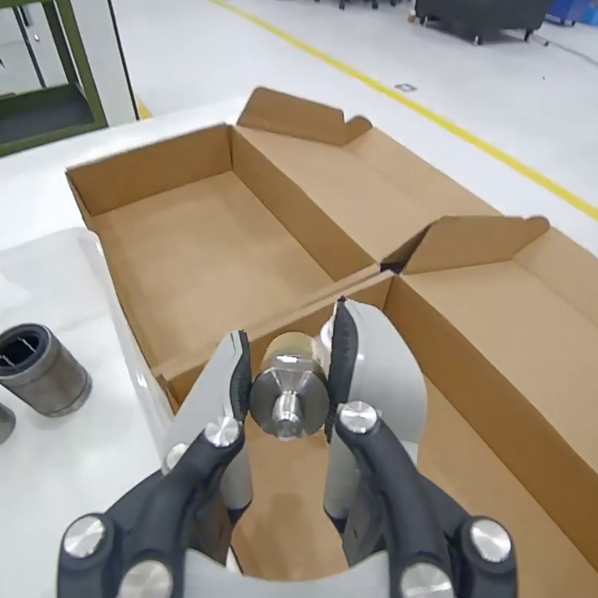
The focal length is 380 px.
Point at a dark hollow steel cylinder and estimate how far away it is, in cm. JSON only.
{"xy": [29, 360], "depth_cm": 27.2}
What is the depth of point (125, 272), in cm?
42.0
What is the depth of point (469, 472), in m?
0.294
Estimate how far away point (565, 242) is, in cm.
42.8
